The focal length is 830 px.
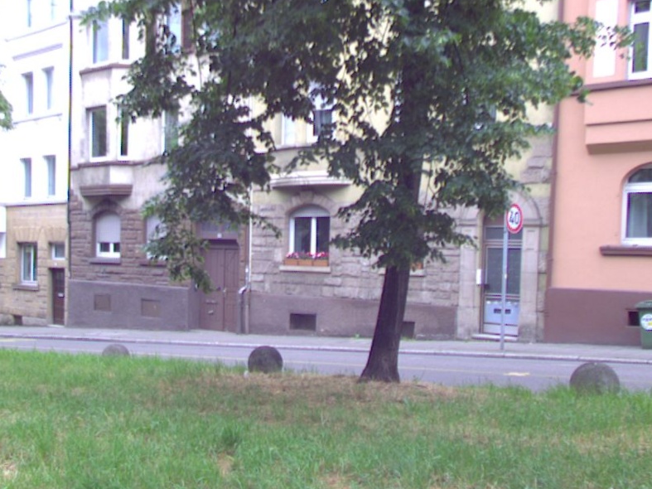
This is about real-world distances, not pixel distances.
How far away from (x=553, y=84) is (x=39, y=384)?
6509 millimetres

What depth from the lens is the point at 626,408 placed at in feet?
24.8

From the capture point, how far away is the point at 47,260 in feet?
99.1

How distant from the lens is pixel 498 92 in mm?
7524

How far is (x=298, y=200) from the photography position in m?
22.8

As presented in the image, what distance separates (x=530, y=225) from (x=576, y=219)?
99cm

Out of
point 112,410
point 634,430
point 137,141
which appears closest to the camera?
point 634,430

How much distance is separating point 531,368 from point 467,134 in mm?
6727

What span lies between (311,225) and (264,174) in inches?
684

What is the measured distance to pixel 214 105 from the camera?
8.21 m

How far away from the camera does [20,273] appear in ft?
104

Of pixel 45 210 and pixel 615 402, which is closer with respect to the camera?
pixel 615 402

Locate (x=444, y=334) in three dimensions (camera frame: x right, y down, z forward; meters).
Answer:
(2.78, 2.08, 19.88)

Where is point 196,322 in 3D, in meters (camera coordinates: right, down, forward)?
(-4.09, 2.41, 25.68)

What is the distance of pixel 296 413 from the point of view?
23.8 ft

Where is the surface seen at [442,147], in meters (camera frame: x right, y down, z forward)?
(1.01, -0.81, 7.42)

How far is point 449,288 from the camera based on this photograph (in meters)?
19.9

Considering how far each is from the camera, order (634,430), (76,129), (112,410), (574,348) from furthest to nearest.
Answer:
(76,129) > (574,348) > (112,410) > (634,430)

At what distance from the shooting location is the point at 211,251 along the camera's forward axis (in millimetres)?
9695

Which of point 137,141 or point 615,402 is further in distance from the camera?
point 137,141

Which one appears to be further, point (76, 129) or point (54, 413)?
point (76, 129)

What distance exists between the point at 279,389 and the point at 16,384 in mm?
3663

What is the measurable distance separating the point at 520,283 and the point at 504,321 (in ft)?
3.17
